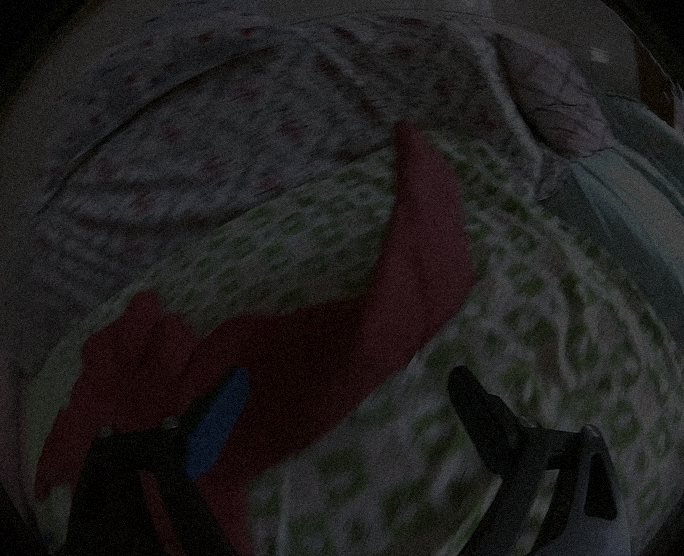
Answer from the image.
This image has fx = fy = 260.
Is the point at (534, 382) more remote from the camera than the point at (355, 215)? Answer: no
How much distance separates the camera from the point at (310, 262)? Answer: 33.9 cm
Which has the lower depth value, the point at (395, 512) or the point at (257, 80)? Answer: the point at (395, 512)
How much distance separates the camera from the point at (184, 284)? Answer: 39.4 cm
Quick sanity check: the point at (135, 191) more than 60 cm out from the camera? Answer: no
